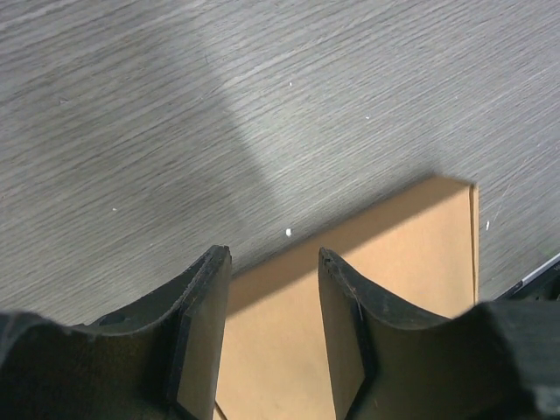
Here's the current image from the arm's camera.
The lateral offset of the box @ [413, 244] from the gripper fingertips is 0.086 m to the right.
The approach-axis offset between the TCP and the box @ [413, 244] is 0.039 m.
